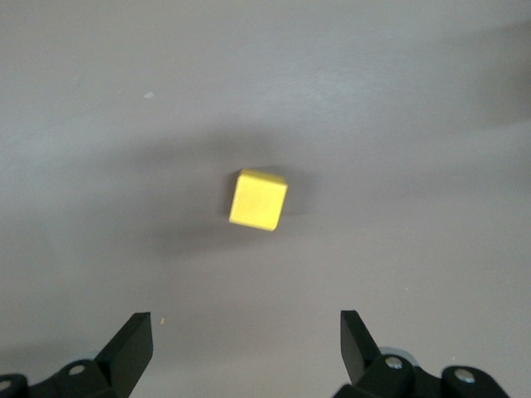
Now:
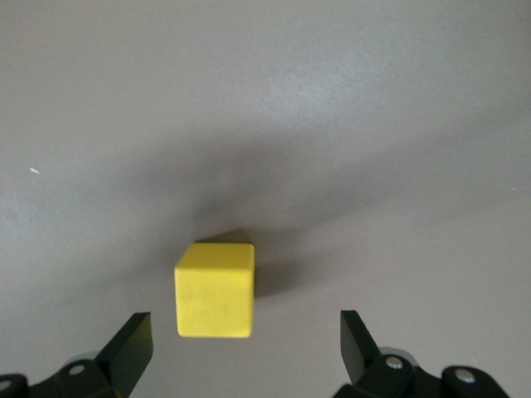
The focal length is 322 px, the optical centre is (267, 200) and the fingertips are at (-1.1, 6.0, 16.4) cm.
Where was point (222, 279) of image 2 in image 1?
[269, 187]
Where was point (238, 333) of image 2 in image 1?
[268, 226]
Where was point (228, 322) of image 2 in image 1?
[264, 216]
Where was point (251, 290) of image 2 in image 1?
[283, 199]
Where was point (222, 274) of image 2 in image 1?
[269, 184]
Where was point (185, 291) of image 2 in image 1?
[243, 191]
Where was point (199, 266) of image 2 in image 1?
[256, 176]
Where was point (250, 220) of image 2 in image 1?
[286, 161]
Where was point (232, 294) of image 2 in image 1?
[272, 198]
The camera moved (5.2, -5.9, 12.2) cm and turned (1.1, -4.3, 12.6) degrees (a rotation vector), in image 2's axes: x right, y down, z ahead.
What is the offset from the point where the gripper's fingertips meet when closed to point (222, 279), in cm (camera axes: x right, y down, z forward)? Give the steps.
Match in image 1: (269, 187)
Lens distortion: small
Without the rotation = (269, 187) rotated by (-1.1, 4.3, -12.6) degrees = (291, 190)
Disparity in y = 190 - 279 = -89 px
Pixels from centre = 190 - 200 = -10 px
Depth = (focal length * move down - pixels from centre * move ahead) / disparity = (322 * (-5.9) - (-10) * 12.2) / (-89) = (-1899.8 - (-122)) / (-89) = -1777.8 / (-89) = 20.0 cm
Right of the camera = (x - centre x) * depth / focal length = (222 - 267) * 20.0 / 322 = -2.8 cm
Down from the camera = (y - centre y) * depth / focal length = (279 - 200) * 20.0 / 322 = 4.9 cm
Offset = (right, down, depth) - fingertips = (-2.8, 4.9, 20.0) - (-1.1, 6.0, 16.4) = (-1.7, -1.1, 3.6) cm
Is that point where the fingertips would close? no
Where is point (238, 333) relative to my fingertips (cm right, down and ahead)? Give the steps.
Match in image 1: (268, 226)
Lens distortion: small
Without the rotation = (268, 226) rotated by (-1.1, 4.3, -12.6) degrees = (298, 229)
Disparity in y = 229 - 333 = -104 px
Pixels from centre = 229 - 200 = 29 px
Depth = (focal length * move down - pixels from centre * move ahead) / disparity = (322 * (-5.9) - 29 * 12.2) / (-104) = (-1899.8 - 353.8) / (-104) = -2253.6 / (-104) = 21.7 cm
Right of the camera = (x - centre x) * depth / focal length = (238 - 267) * 21.7 / 322 = -2.0 cm
Down from the camera = (y - centre y) * depth / focal length = (333 - 200) * 21.7 / 322 = 9.0 cm
Offset = (right, down, depth) - fingertips = (-2.0, 9.0, 21.7) - (-1.1, 6.0, 16.4) = (-0.9, 3.0, 5.3) cm
Is that point where the fingertips would close? no
